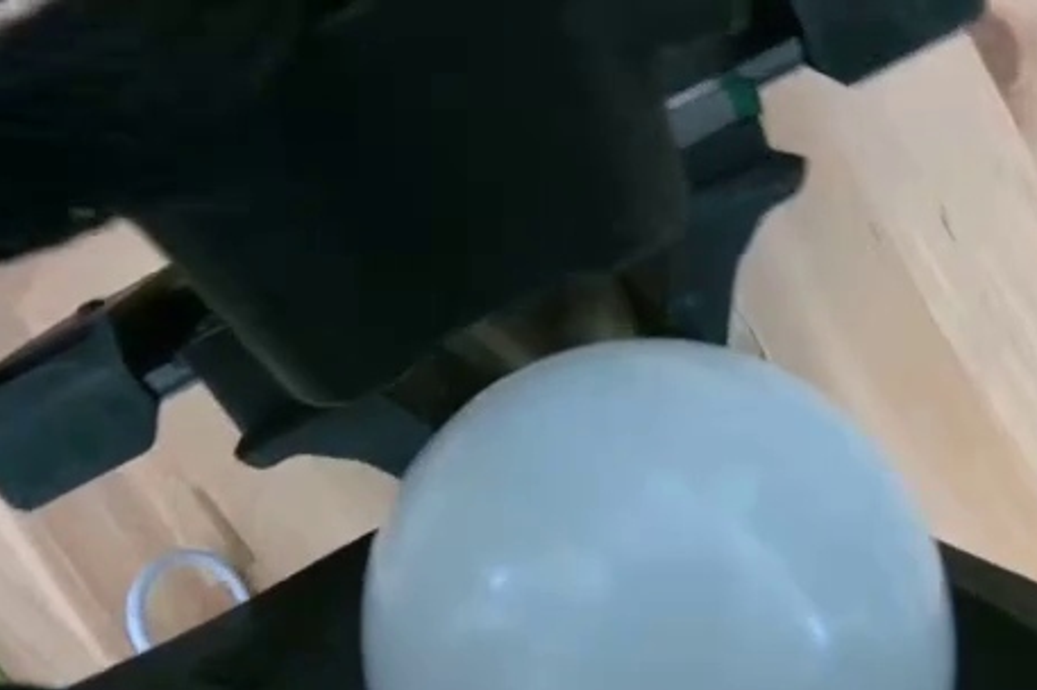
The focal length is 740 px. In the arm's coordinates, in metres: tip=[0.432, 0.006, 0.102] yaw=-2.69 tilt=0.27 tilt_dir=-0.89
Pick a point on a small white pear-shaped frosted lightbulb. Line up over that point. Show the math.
Small white pear-shaped frosted lightbulb: at (659, 638)
Spot straight below the gripper: (653, 538)
Error right in the picture ~ -0.001 m
Error up in the picture ~ 0.002 m
Picture right, in the arm's axes = (cos(yaw), sin(yaw)) = (cos(-2.69), sin(-2.69)) = (-0.900, -0.436)
Picture up, in the arm's axes = (-sin(yaw), cos(yaw)) = (0.436, -0.900)
Move = error right * picture right + error up * picture up = -0.001 * (-0.900, -0.436) + 0.002 * (0.436, -0.900) = (0.002, -0.001) m
New position = tip + move = (0.432, 0.006) + (0.002, -0.001) = (0.434, 0.005) m
Distance to move = sqrt(0.002**2 + (-0.001)**2) = 0.002 m
Lined up to begin with (within 0.02 m)? 0.002 < 0.02, so yes
